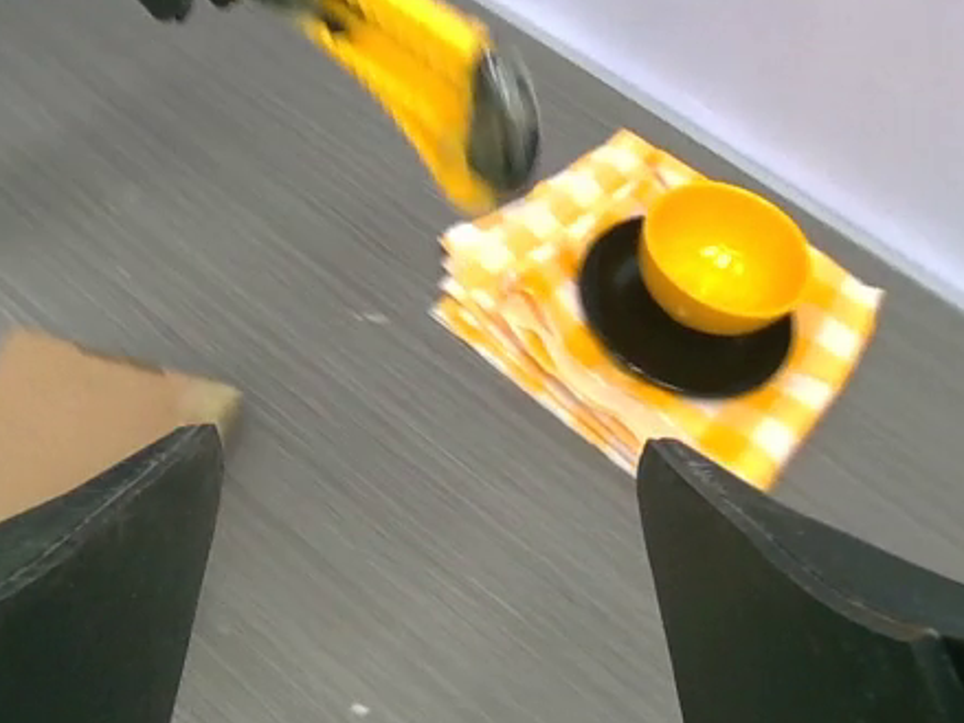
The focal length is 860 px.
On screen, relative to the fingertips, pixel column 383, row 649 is lower.
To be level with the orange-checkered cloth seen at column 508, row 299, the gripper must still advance 0.297 m.
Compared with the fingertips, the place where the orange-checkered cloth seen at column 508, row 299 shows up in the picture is higher.
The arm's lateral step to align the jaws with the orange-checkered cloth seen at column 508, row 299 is 0.045 m right.
